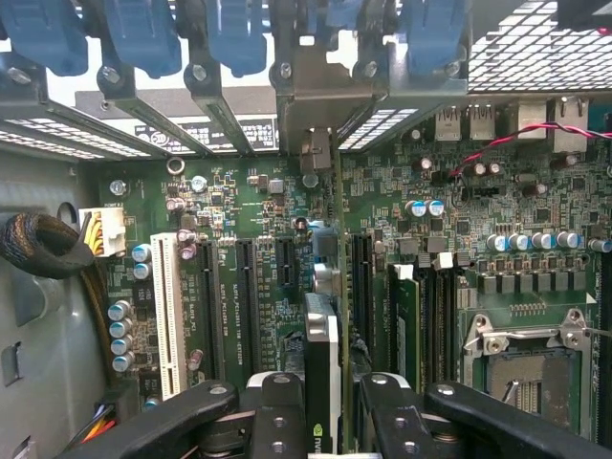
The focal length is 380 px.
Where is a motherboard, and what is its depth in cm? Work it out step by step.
Position in the image: (474, 272)
Opposite edges: (109, 275), (602, 290)
Size in the image = sqrt((602 - 109)**2 + (290 - 275)**2) = 493 px
Physical size ~ 27.5 cm
Distance from the camera = focal length * physical size / size in the image = 380 * 27.5 / 493 = 21.2 cm
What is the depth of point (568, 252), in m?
0.210
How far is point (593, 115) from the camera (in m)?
0.199
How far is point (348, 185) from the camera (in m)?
0.201
